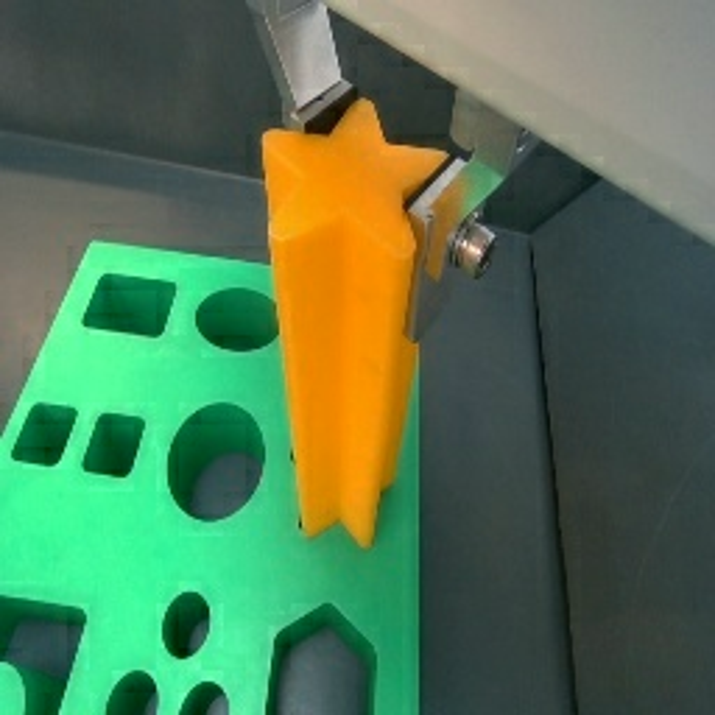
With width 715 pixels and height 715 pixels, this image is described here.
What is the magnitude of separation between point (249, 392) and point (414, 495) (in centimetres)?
10.5

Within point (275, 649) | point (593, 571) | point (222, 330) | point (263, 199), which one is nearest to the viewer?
point (275, 649)

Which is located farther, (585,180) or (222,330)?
(585,180)

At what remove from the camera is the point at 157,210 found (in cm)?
38.9

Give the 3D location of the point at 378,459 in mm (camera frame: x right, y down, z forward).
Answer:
(11, 29, 166)

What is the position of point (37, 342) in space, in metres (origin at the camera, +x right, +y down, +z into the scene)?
(-0.232, -0.008, 0.321)

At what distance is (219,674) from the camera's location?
0.639 feet

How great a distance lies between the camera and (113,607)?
203mm

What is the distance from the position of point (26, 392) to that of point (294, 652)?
189 millimetres

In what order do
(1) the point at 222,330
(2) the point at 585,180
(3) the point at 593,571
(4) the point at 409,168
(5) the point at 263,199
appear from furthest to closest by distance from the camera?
(5) the point at 263,199
(2) the point at 585,180
(1) the point at 222,330
(3) the point at 593,571
(4) the point at 409,168

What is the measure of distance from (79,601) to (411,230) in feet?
0.669

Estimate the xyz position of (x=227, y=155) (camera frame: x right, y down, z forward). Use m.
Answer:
(-0.113, -0.141, 0.404)

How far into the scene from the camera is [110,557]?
0.213 meters

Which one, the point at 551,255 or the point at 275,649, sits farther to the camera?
the point at 551,255

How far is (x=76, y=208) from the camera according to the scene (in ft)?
1.257

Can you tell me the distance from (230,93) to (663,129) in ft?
1.209

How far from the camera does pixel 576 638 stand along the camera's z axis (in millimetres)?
250

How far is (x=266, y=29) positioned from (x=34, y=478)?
0.214 meters

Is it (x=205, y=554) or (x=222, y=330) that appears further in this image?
(x=222, y=330)

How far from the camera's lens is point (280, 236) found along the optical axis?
0.349ft

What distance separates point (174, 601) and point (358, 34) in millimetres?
300

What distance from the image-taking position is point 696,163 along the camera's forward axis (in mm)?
61

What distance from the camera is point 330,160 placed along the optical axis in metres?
0.120
